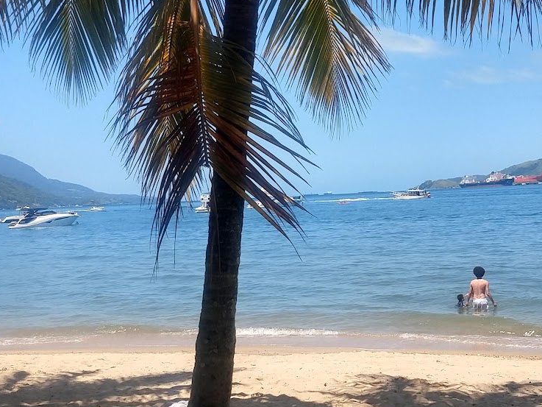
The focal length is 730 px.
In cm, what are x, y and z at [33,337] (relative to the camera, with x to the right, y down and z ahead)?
(-463, 263, 1476)

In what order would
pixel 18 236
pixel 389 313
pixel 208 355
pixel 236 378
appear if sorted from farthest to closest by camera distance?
pixel 18 236 > pixel 389 313 > pixel 236 378 > pixel 208 355

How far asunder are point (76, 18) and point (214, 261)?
2.36m

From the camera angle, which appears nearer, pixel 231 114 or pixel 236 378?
pixel 231 114

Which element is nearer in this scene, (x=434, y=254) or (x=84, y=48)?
(x=84, y=48)

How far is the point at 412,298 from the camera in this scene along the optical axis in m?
17.4

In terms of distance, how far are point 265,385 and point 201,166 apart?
455 centimetres

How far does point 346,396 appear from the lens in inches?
292

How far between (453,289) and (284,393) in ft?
38.5

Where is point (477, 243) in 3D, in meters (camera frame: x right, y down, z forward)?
(9.18, 1.80, 32.00)

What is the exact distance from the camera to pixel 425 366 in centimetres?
920

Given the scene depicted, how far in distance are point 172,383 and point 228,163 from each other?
16.8 ft

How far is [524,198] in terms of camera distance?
72.9 meters

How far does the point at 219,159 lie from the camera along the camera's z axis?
389cm

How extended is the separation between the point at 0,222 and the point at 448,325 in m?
64.6

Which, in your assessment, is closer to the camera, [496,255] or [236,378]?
[236,378]

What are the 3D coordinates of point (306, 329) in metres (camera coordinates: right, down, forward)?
(0.71, 2.51, 14.60)

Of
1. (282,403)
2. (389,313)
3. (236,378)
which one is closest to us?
(282,403)

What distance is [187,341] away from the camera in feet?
43.9

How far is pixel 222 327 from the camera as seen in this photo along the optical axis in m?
4.88

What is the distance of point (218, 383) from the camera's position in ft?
16.1

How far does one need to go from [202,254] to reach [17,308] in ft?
64.3

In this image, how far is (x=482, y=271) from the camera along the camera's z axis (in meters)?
14.2
